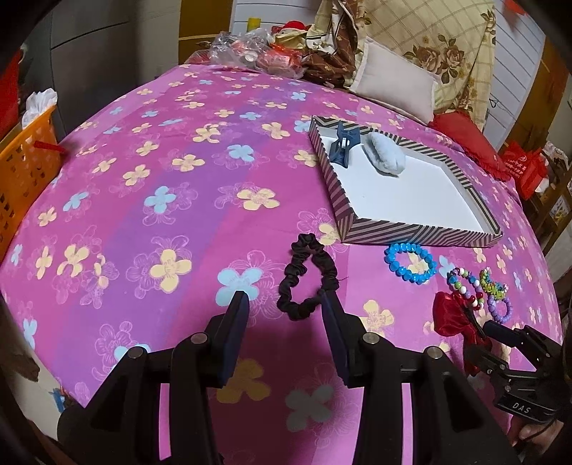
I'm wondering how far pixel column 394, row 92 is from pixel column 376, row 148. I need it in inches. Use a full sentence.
Pixel column 394, row 92 lies at a distance from pixel column 376, row 148 of about 26.9 in.

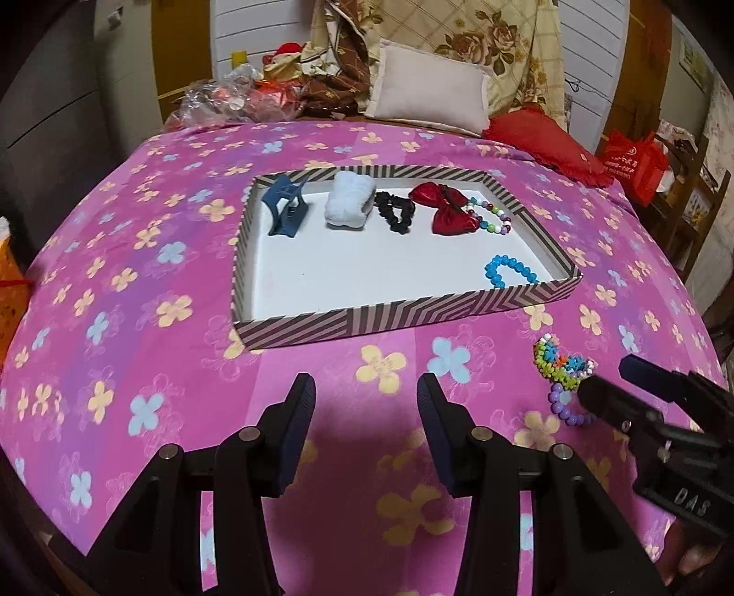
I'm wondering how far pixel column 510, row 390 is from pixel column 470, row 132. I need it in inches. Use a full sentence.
Pixel column 510, row 390 lies at a distance from pixel column 470, row 132 of about 32.7 in.

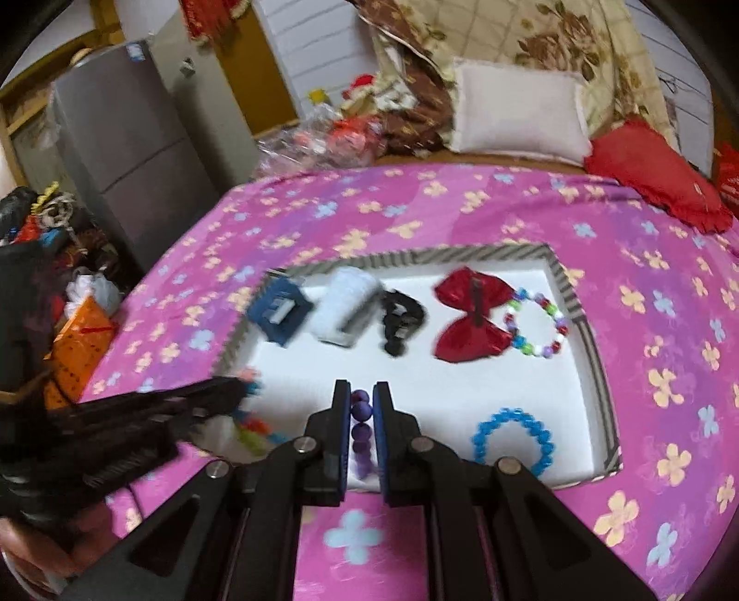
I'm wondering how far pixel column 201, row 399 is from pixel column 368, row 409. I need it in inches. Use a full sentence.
Pixel column 201, row 399 lies at a distance from pixel column 368, row 409 of about 3.5 in.

